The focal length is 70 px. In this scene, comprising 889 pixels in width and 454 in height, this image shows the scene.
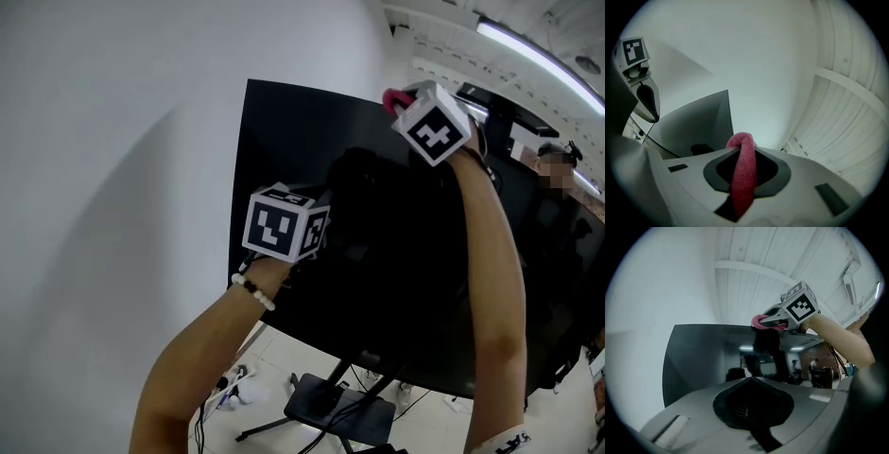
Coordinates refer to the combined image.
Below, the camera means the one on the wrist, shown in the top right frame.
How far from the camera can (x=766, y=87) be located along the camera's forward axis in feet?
1.86

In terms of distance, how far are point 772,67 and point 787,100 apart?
0.43 m

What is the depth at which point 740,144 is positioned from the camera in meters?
0.10

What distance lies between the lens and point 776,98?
665 mm

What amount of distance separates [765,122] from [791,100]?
43.4 cm

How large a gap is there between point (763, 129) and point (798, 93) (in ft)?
2.19

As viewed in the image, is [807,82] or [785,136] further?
[785,136]

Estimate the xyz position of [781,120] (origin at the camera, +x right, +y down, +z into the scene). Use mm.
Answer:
(502, 107, 932)

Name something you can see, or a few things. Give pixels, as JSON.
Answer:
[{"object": "cloth", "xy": [741, 178]}]

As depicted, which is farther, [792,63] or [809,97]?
[809,97]

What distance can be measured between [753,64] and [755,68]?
3.1 centimetres

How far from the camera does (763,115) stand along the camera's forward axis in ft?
2.52

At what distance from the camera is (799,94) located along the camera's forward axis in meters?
0.71

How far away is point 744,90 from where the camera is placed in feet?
1.75

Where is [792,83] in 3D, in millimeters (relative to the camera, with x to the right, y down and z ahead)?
(460, -306, 595)

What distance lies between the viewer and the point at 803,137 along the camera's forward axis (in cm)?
118.5

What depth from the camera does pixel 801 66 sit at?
484 millimetres

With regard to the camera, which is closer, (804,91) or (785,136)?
(804,91)
